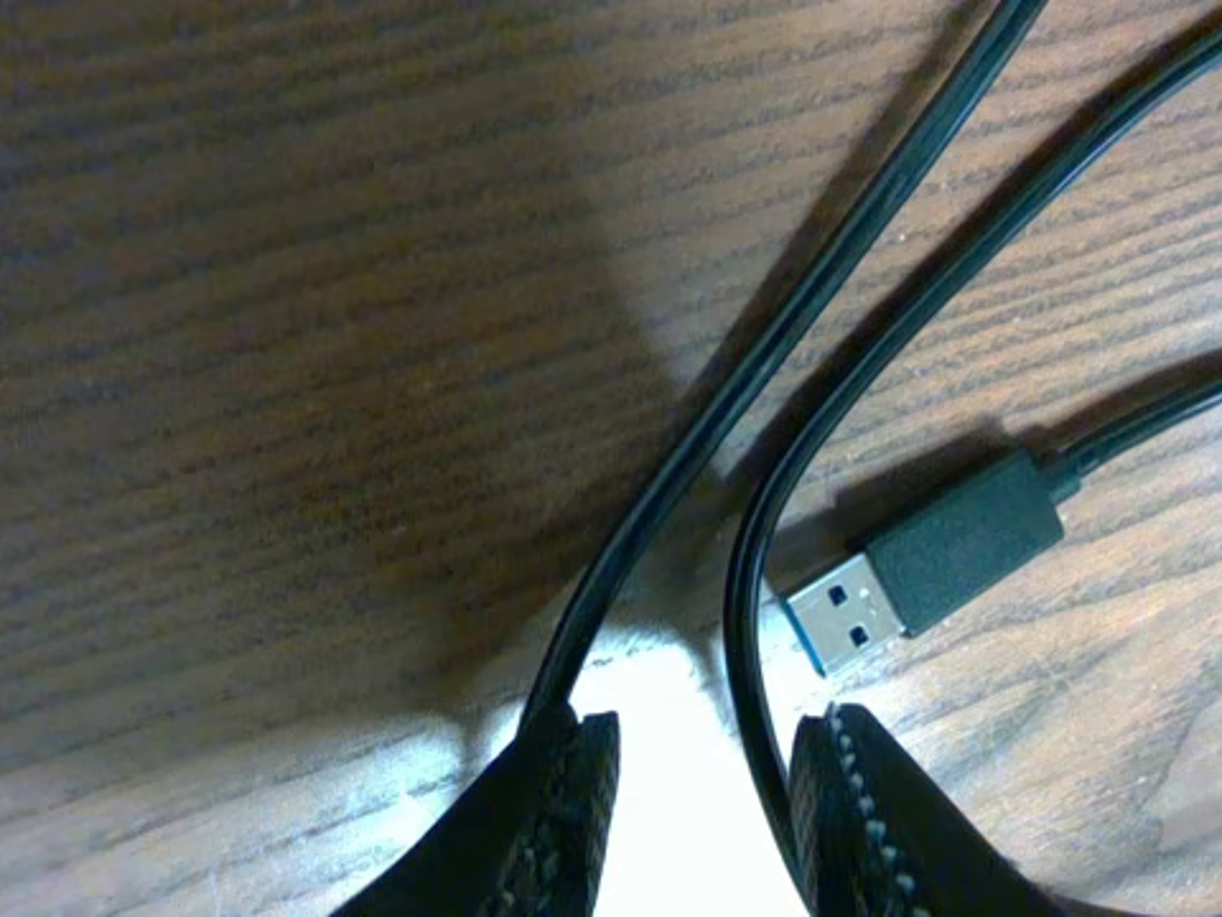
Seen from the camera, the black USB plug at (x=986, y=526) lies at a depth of 0.11 m.
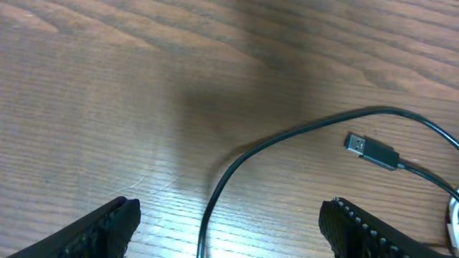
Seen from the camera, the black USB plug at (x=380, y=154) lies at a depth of 0.18 m.
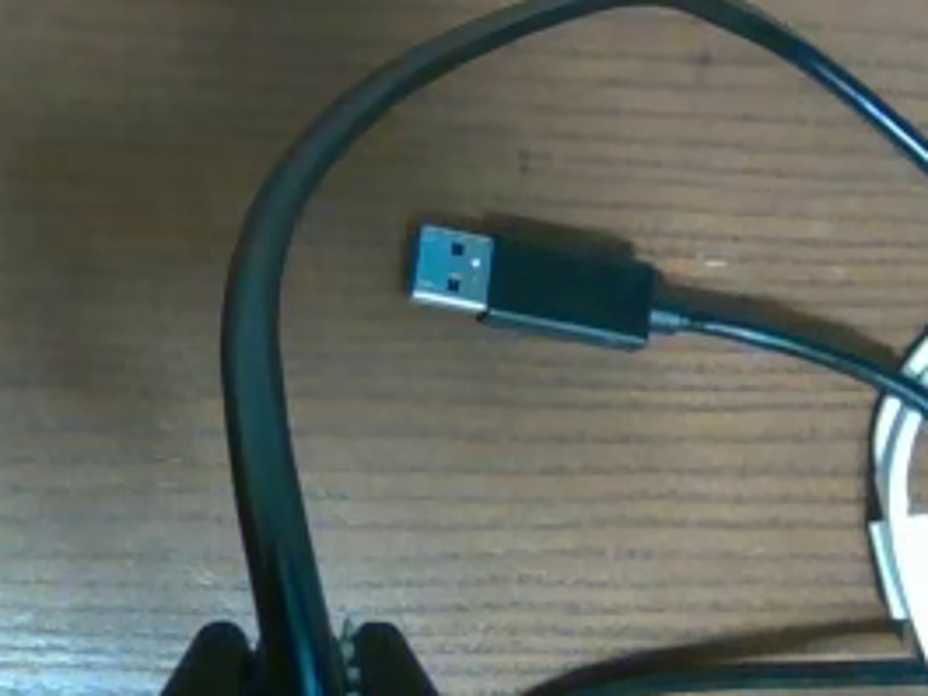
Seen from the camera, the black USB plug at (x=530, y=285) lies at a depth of 0.18 m.
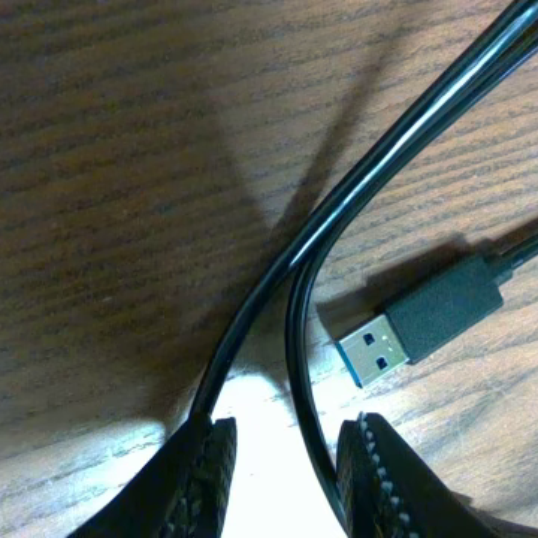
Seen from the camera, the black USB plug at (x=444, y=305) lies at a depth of 0.11 m.
